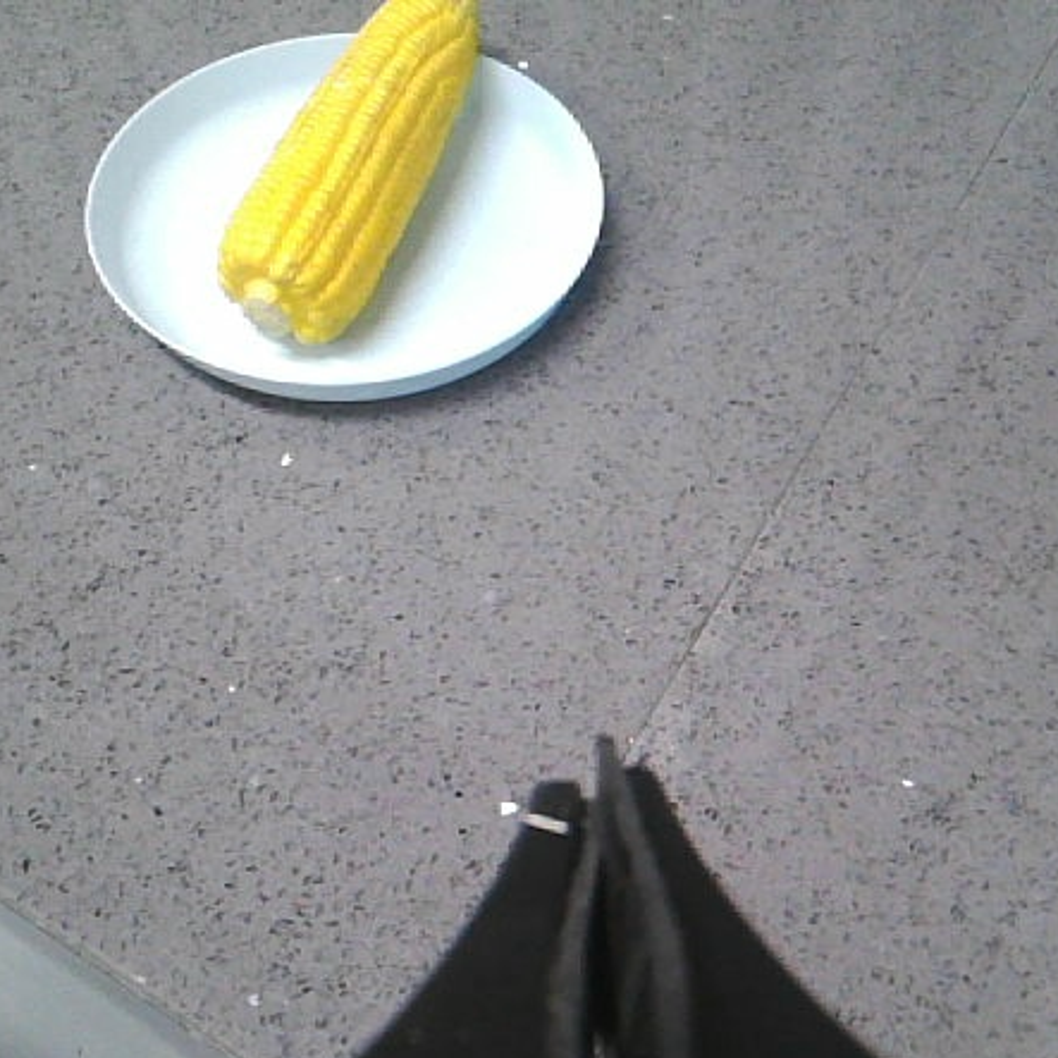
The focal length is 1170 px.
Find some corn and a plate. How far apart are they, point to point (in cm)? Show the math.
Corn: at (314, 232), depth ≈ 37.7 cm
Plate: at (500, 240), depth ≈ 44.0 cm
Offset across the image ≈ 5.7 cm
Depth offset = 44.0 - 37.7 = 6.3 cm
Distance = √(offset across the image² + depth offset²) = √(5.7² + 6.3²) = 8.5 cm
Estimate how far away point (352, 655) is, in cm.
35.0
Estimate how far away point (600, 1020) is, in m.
0.093
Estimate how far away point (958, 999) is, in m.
0.303
